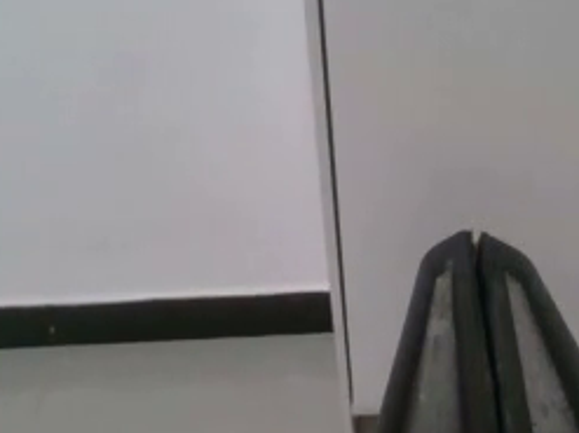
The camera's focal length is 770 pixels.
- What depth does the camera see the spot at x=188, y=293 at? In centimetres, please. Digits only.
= 122.5
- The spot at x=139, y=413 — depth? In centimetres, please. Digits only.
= 116.1
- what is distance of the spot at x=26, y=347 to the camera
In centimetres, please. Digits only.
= 128.3
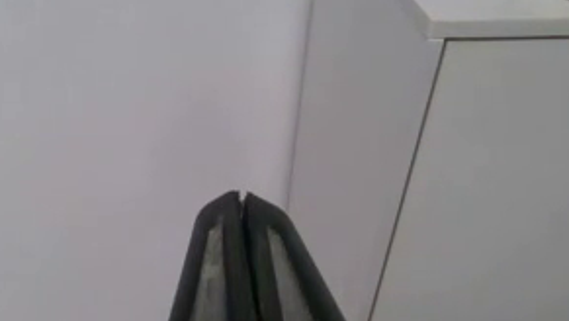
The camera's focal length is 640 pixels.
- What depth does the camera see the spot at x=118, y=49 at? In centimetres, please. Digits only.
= 72.5
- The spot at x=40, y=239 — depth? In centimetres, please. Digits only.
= 85.9
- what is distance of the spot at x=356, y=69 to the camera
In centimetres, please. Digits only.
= 56.3
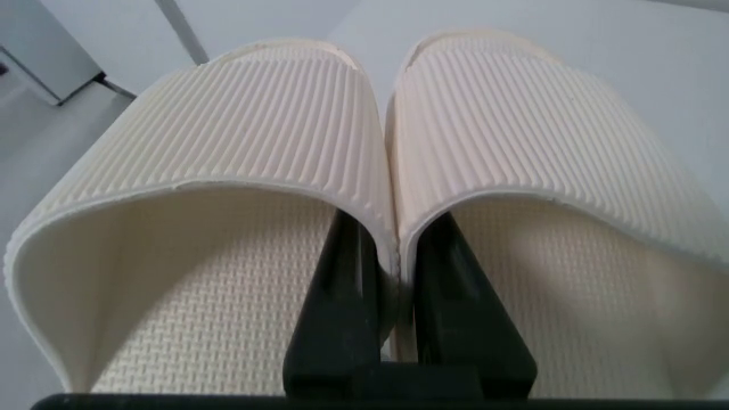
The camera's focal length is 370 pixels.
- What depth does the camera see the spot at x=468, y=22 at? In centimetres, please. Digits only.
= 36.3
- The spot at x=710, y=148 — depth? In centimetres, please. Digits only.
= 24.8
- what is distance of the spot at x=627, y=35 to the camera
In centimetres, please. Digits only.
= 31.5
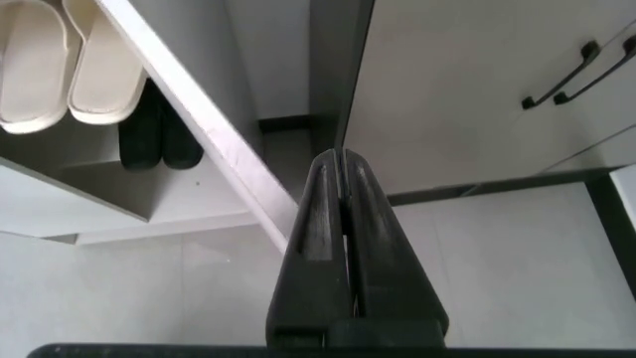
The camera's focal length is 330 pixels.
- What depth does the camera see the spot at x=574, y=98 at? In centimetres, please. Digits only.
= 48.2
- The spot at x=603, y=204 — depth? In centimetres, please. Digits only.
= 104.3
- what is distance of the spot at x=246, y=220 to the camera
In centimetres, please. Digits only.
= 98.4
